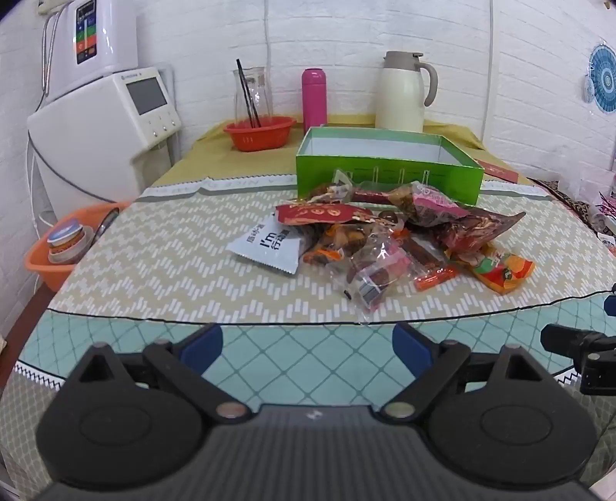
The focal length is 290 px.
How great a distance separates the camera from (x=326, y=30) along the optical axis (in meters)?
0.59

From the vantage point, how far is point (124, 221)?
38.7 centimetres

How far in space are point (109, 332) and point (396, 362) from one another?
260mm

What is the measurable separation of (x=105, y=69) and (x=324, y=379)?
2.538ft

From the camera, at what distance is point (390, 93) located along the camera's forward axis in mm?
612

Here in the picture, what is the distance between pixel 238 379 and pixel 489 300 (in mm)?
238

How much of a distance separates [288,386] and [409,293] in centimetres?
14.1

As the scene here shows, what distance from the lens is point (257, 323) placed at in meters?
0.23

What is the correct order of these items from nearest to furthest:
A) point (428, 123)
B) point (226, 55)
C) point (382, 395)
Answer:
1. point (382, 395)
2. point (226, 55)
3. point (428, 123)

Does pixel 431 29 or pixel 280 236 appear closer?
pixel 280 236

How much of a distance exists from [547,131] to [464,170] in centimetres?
77.7

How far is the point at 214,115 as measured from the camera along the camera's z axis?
0.72 m

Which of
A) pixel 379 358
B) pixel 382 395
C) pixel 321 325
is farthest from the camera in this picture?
pixel 321 325

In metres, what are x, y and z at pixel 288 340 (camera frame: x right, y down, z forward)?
(-0.023, 0.067, 0.220)

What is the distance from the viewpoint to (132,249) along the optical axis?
1.062ft

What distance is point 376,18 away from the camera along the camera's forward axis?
56.3 centimetres

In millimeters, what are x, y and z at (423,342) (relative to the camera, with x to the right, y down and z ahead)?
(41, 34, 104)

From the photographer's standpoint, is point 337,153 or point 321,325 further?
point 337,153

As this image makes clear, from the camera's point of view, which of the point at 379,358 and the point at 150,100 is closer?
the point at 379,358

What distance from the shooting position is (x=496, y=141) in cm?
75.3

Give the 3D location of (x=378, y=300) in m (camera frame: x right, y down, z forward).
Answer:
(0.055, 0.040, 0.253)

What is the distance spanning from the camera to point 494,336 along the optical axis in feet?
0.69

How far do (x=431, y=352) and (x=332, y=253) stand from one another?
169 millimetres
